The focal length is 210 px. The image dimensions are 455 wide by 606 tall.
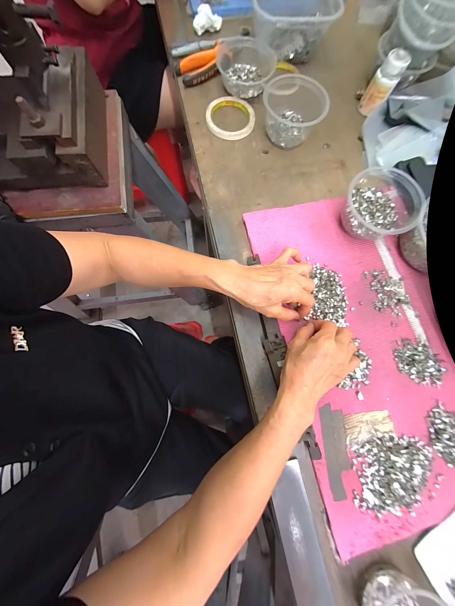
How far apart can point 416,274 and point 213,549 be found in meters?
0.479

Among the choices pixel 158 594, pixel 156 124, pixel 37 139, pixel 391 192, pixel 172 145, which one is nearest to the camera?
pixel 158 594

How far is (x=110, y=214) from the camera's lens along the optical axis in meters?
0.432

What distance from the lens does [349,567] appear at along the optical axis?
28.6cm

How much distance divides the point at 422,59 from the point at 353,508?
0.774 m

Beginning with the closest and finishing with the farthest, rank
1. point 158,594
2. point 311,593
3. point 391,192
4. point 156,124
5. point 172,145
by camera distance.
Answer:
point 158,594 < point 311,593 < point 391,192 < point 156,124 < point 172,145

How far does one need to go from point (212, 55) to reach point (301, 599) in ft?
2.995

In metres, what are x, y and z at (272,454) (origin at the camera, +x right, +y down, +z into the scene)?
(0.052, 0.174, 0.237)

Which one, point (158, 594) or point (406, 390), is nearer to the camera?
point (158, 594)

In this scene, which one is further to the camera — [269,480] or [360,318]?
[360,318]

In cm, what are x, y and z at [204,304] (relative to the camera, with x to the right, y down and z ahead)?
(-11.8, 0.8, 105.0)

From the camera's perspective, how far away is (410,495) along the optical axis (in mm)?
286

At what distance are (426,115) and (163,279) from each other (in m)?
0.593

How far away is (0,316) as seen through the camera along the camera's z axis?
171 millimetres

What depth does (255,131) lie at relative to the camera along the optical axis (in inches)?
16.50

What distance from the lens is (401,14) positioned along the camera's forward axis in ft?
1.178

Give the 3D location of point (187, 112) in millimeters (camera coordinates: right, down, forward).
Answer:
(-81, -388, 420)

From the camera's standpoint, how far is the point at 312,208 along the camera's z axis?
38.1 centimetres

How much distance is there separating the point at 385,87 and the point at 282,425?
0.617 m

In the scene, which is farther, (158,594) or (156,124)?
(156,124)

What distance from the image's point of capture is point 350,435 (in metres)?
0.307

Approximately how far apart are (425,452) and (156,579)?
0.372 meters

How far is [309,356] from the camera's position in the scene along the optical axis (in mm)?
257
